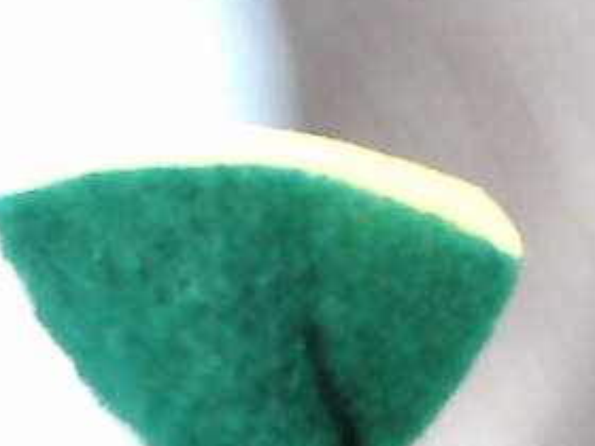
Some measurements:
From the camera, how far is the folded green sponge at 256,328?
Roughly 4 in
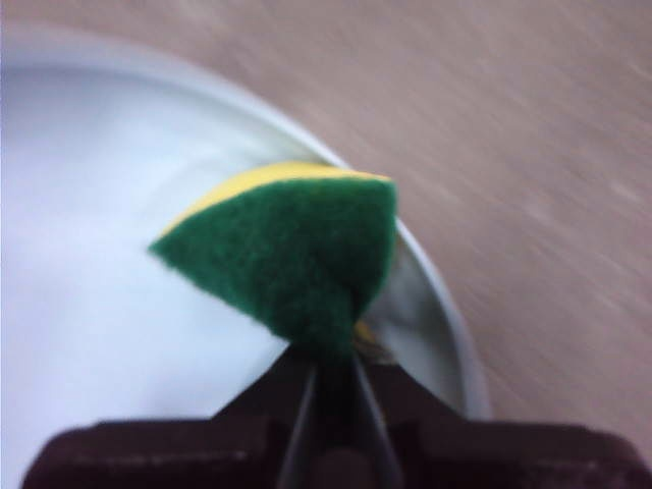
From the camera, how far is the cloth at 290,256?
Roughly 4 in
